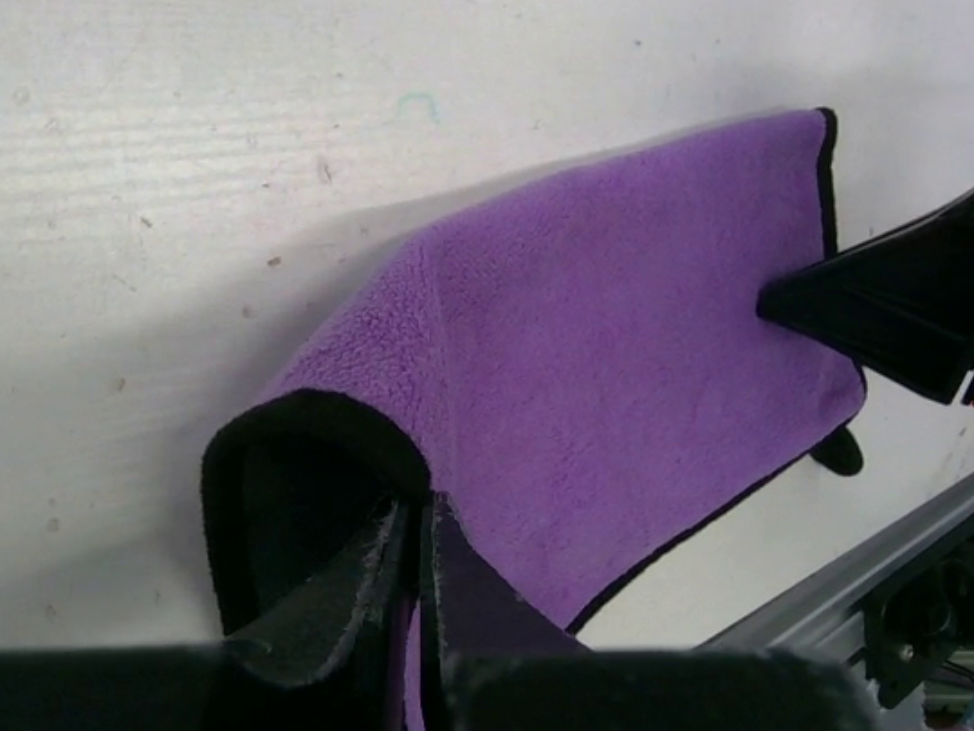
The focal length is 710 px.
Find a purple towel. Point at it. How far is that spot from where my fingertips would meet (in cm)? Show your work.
Where the fingertips would meet: pixel (420, 499), depth: about 14.8 cm
Purple towel: pixel (561, 345), depth: about 23.5 cm
Ahead = object depth - fingertip depth = 23.5 - 14.8 = 8.7 cm
Right of the fingertips: about 4.2 cm
Down from the fingertips: about -3.7 cm
Distance = sqrt(ahead^2 + right^2 + down^2) = sqrt(8.7^2 + 4.2^2 + (-3.7)^2) = 10.3 cm
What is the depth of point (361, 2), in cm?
19.5
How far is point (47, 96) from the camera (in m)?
0.157
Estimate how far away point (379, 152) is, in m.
0.202
